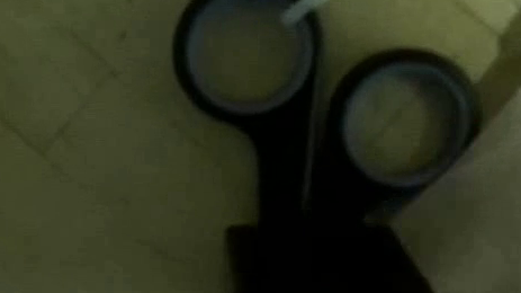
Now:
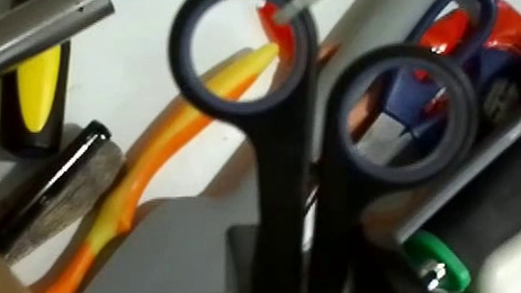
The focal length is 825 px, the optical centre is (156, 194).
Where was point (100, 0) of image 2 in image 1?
out of view
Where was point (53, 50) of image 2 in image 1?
out of view
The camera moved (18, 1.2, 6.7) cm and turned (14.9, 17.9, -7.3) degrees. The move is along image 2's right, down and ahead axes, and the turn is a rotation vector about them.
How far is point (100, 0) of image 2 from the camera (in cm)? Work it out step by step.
Match in image 1: out of view, so can't triangulate
Depth by eye ≈ 28.7 cm
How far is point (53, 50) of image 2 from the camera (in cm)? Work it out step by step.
Match in image 1: out of view, so can't triangulate
Depth by eye ≈ 30.4 cm
